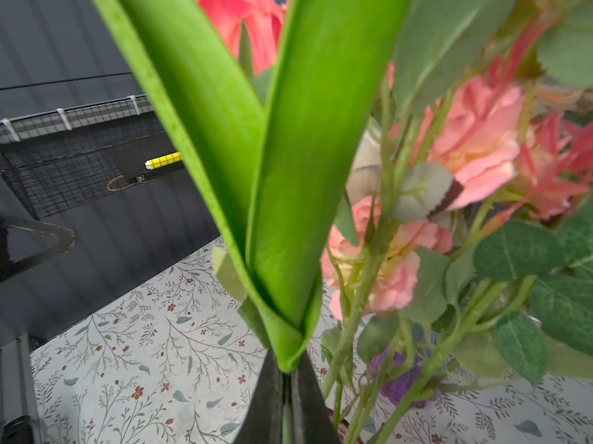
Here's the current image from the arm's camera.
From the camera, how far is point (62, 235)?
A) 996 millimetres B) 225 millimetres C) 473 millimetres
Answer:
B) 225 millimetres
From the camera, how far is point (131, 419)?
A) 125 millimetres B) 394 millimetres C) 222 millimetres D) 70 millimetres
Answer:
B) 394 millimetres
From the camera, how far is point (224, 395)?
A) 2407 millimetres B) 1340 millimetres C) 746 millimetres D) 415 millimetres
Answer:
D) 415 millimetres
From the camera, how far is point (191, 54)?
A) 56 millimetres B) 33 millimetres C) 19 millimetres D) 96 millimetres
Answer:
A) 56 millimetres
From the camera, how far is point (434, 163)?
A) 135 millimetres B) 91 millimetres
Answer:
B) 91 millimetres
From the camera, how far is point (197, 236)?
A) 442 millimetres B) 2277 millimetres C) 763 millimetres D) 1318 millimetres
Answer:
C) 763 millimetres
